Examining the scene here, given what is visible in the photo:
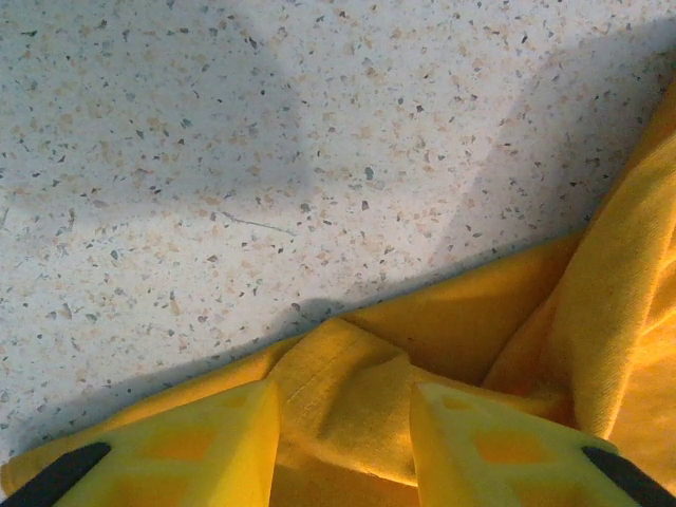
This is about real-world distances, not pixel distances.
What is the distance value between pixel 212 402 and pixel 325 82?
11.4 cm

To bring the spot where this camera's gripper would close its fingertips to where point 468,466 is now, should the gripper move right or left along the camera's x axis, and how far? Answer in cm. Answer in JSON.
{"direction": "right", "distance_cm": 1.7}

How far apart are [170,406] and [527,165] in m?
0.161

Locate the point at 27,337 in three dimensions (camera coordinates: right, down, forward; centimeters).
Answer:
(-11.7, 3.2, 15.3)

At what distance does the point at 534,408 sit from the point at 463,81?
0.376ft

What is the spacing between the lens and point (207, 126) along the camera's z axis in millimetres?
146

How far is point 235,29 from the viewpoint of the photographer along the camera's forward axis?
142 mm

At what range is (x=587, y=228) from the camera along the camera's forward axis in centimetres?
15.1

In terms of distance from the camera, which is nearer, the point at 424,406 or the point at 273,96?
the point at 424,406

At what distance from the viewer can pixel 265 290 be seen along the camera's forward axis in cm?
15.5

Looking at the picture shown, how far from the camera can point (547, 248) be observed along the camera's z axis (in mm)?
155

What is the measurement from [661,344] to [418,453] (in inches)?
5.25

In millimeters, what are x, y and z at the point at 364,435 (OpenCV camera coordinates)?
(9, 62, 138)

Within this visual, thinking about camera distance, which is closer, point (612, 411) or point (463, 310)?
point (612, 411)

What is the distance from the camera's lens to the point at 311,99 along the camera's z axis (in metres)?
0.147

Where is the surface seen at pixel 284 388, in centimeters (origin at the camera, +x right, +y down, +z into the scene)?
(-1.8, 4.7, 14.2)

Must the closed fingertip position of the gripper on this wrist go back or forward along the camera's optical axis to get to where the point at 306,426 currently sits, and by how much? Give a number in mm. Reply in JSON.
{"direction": "forward", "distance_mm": 49}

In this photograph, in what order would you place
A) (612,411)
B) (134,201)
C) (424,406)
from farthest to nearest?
(134,201) → (612,411) → (424,406)

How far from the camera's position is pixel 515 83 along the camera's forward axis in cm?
15.0

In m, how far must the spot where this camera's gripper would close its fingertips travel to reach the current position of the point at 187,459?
0.039

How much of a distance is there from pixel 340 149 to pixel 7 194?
0.121m

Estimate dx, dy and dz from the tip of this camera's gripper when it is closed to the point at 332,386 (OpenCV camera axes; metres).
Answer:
(-0.003, 0.012, 0.050)

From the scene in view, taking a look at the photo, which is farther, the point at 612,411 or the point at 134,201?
the point at 134,201

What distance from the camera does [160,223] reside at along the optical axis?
150 millimetres

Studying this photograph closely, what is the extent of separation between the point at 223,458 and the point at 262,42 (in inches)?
5.25

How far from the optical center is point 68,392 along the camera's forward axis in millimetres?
157

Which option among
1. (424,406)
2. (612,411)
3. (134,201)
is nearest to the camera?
(424,406)
